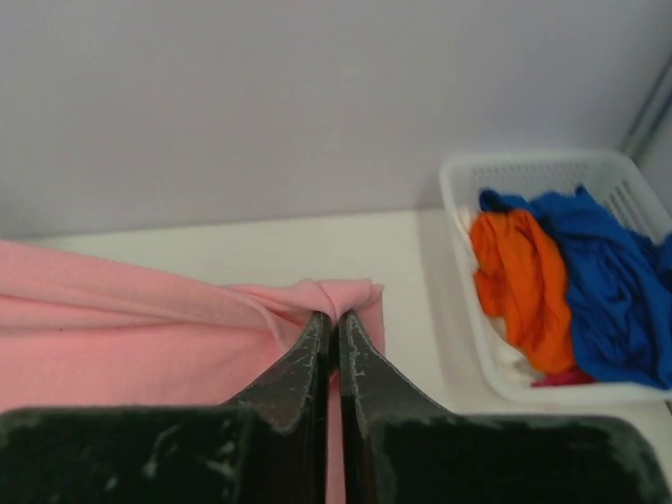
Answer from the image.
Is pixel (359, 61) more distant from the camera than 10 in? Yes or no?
Yes.

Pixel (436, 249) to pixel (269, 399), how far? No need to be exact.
The 3D distance between pixel (436, 249) and pixel (269, 399) comes to 24 in.

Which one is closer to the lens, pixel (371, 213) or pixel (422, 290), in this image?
Between pixel (371, 213) and pixel (422, 290), the lens is nearest to pixel (422, 290).

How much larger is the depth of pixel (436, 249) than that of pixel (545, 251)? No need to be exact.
The difference in camera distance, pixel (436, 249) minus pixel (545, 251), is 7 in.

